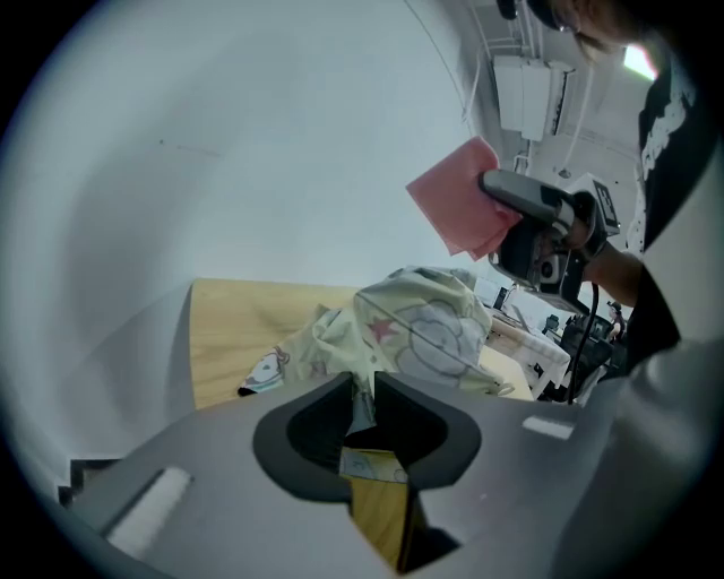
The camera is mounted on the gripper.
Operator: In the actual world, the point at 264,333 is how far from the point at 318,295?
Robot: 231 mm
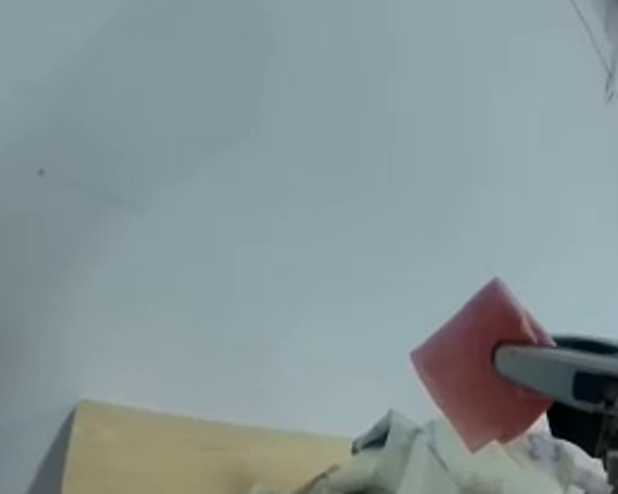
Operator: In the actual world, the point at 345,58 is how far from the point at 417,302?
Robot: 451 mm
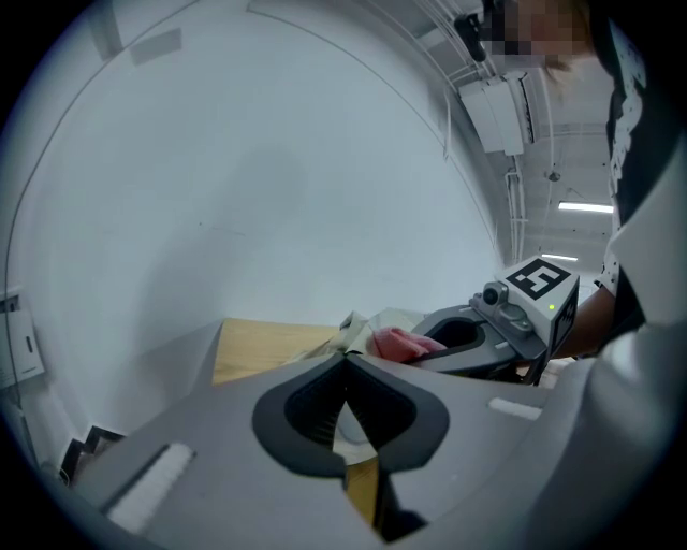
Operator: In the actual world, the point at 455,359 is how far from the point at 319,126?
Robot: 760 mm
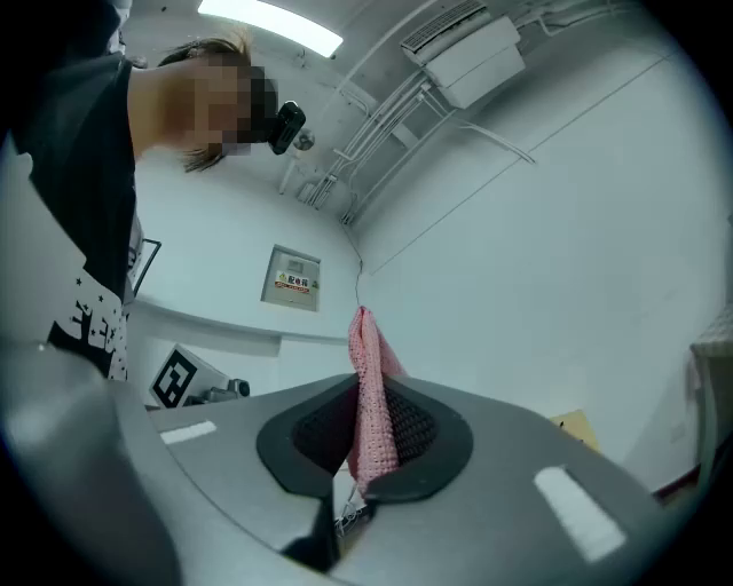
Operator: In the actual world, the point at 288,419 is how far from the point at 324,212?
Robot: 2322 mm
